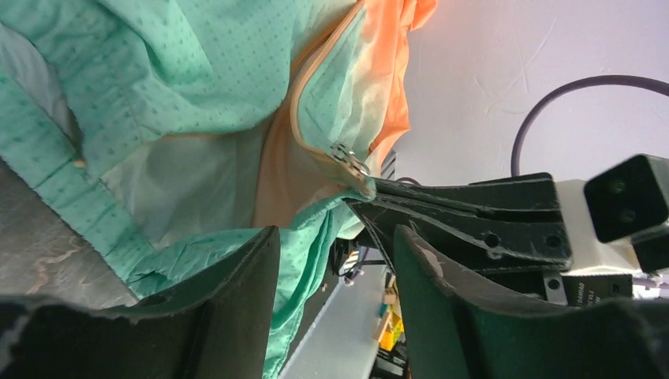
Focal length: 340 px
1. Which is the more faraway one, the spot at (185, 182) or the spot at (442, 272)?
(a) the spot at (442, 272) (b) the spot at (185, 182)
b
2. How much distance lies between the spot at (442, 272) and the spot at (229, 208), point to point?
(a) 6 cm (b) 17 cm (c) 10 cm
b
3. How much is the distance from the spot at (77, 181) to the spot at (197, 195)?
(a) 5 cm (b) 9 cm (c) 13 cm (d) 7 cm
d
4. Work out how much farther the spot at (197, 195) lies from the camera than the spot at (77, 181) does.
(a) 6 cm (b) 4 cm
a
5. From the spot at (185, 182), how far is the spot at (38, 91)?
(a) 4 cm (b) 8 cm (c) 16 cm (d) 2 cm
b
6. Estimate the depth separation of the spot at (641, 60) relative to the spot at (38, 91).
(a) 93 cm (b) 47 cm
b
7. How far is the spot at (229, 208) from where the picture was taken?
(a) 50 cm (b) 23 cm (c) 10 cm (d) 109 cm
b
